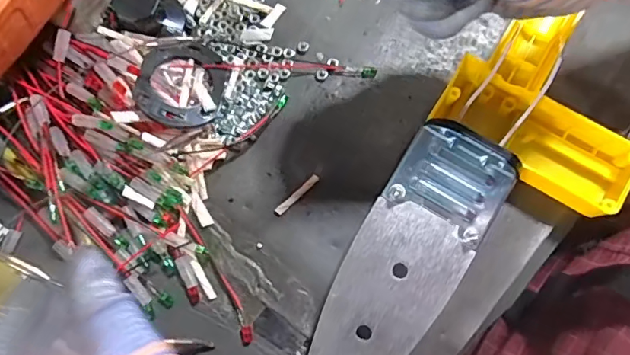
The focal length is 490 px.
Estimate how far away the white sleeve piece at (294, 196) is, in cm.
29.1
